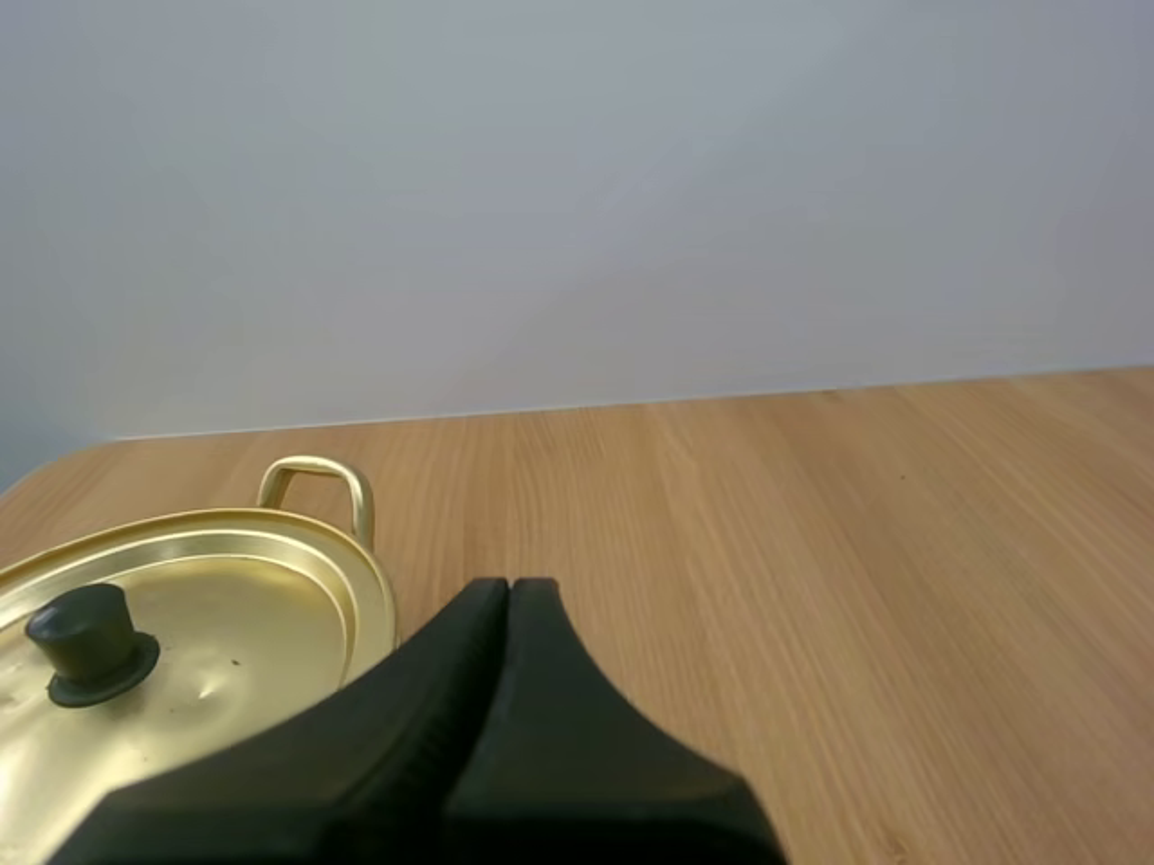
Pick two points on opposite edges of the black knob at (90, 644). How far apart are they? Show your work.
True span: about 3.3 cm
Opposite edges: (65, 593), (115, 694)
Span in pixels = sqrt((115 - 65)^2 + (694 - 593)^2) = 113 px
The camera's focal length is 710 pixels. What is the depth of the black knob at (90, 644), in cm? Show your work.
Depth = focal length * true span / span in pixels = 710 * 3.3 / 113 = 20.7 cm
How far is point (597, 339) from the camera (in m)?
0.489
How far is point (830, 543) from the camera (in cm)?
35.7
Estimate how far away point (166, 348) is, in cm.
47.2
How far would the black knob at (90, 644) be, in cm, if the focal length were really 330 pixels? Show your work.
Depth = focal length * true span / span in pixels = 330 * 3.3 / 113 = 9.6 cm
